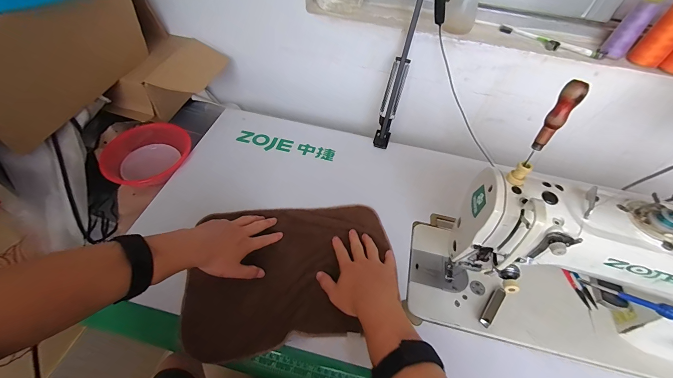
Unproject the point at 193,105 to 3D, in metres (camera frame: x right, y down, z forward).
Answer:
(-0.381, -0.224, 0.805)

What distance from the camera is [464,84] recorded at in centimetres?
68.3

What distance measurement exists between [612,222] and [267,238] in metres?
0.454

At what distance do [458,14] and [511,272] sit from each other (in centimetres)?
50.1

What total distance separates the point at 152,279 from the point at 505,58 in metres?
0.730

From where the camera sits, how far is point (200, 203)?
584 millimetres

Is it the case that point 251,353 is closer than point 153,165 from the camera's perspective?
Yes

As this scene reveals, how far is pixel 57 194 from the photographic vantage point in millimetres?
562

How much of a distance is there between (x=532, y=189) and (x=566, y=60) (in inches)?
17.00

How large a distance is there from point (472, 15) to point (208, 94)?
2.168 feet

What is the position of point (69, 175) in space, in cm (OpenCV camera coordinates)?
(-50.3, -2.6, 56.8)

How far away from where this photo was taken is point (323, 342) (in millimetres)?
428

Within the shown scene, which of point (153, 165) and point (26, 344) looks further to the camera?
point (153, 165)

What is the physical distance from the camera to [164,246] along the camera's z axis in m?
0.347

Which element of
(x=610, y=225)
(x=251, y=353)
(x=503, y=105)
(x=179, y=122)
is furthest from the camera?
(x=179, y=122)

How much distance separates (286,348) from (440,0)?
2.098ft

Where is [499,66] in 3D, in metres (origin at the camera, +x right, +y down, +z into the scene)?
(0.348, -0.261, 0.642)

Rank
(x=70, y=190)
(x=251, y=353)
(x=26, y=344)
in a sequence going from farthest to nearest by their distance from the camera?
(x=70, y=190)
(x=251, y=353)
(x=26, y=344)

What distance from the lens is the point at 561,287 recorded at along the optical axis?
1.639 ft

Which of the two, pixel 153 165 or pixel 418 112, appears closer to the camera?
pixel 153 165

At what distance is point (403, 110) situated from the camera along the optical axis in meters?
0.706

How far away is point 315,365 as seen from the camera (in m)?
0.417

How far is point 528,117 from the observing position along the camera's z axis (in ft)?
2.282
